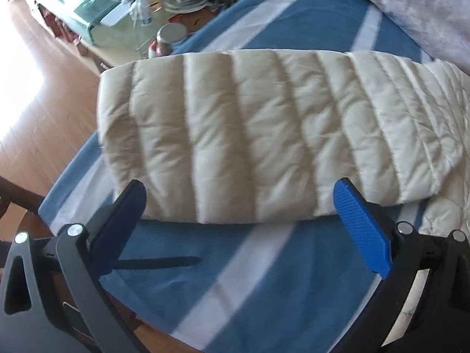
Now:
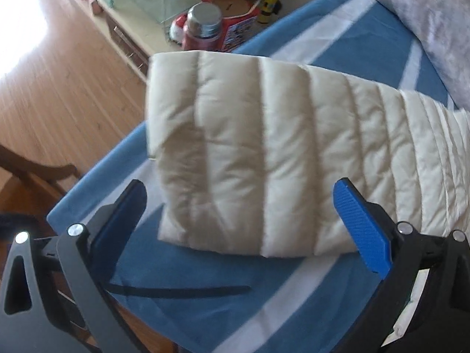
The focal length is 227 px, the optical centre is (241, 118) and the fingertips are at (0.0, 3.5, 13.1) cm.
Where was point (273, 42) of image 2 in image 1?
[203, 39]
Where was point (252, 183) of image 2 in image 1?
[178, 155]
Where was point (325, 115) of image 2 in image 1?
[248, 88]
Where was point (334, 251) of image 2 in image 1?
[280, 216]
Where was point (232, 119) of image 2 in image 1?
[156, 106]
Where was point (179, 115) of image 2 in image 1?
[117, 111]
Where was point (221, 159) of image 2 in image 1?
[150, 138]
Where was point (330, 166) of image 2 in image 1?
[257, 133]
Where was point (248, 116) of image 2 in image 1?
[169, 101]
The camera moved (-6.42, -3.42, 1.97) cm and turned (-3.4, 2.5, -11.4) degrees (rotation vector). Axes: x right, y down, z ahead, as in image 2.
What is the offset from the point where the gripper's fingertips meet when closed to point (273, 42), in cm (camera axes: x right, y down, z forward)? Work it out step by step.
Match in image 1: (203, 39)
Lens distortion: small
With the camera's turn undone = (203, 39) rotated by (3.4, -2.5, 11.4) degrees = (210, 16)
Shift in x = 210 - 273 = -63 px
Pixels from centre = 210 - 241 = -31 px
Depth = (focal length * move right - pixels from centre * move ahead) / shift = (227 * (-6.42) - (-31) * 1.97) / (-63) = (-1457.34 - (-61.07)) / (-63) = -1396.27 / (-63) = 22.2 cm
Right of the camera ≈ 3.3 cm
Down from the camera ≈ -7.7 cm
From the fingertips = (right, down, depth) - fingertips = (3.3, -7.7, 22.2) - (0.0, 3.5, 13.1) = (3.3, -11.2, 9.1) cm
Would closing now pinch that exact spot? no
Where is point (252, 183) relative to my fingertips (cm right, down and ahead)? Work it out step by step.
Match in image 1: (178, 155)
Lens distortion: small
With the camera's turn undone = (178, 155) rotated by (3.4, -2.5, 11.4) degrees = (163, 128)
Shift in x = 163 - 252 = -89 px
Pixels from centre = 163 - 241 = -78 px
Depth = (focal length * move right - pixels from centre * move ahead) / shift = (227 * (-6.42) - (-78) * 1.97) / (-89) = (-1457.34 - (-153.66)) / (-89) = -1303.68 / (-89) = 14.6 cm
Right of the camera = (x - centre x) * depth / focal length = (252 - 241) * 14.6 / 227 = 0.7 cm
Down from the camera = (y - centre y) * depth / focal length = (183 - 118) * 14.6 / 227 = 4.2 cm
From the fingertips = (right, down, depth) - fingertips = (0.7, 4.2, 14.6) - (0.0, 3.5, 13.1) = (0.7, 0.7, 1.5) cm
Would closing now pinch that exact spot? maybe
